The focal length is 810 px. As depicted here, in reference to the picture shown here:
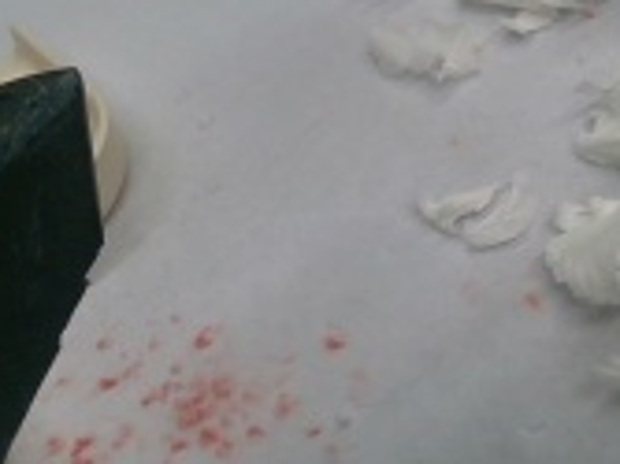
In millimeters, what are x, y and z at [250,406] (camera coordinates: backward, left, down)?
(-182, 13, 38)

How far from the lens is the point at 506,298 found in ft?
0.594

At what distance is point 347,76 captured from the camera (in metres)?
0.241

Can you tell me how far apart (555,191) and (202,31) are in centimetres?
13.9

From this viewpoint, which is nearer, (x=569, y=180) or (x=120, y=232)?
(x=569, y=180)

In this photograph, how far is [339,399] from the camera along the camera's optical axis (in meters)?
0.177

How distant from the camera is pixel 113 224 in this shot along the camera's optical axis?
0.229 metres

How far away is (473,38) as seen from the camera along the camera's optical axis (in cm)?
23.5

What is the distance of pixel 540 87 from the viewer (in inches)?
8.55

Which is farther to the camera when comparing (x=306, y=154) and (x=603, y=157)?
(x=306, y=154)

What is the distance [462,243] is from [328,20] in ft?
0.339

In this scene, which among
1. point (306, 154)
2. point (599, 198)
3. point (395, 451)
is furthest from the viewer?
point (306, 154)

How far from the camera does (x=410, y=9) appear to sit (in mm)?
253

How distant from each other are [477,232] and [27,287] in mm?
127

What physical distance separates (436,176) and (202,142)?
0.240 feet

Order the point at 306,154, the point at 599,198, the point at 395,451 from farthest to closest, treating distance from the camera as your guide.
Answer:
the point at 306,154 > the point at 599,198 > the point at 395,451

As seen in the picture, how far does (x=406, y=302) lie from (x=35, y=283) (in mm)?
111

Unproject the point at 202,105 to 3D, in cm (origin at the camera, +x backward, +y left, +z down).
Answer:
(-25.1, 3.3, -3.9)

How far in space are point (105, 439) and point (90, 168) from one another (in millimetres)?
99

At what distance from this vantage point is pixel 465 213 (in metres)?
0.198

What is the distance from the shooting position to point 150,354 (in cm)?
19.8

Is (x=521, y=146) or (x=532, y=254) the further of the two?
(x=521, y=146)

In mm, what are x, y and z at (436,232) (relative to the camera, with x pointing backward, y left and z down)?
(-197, -31, 0)
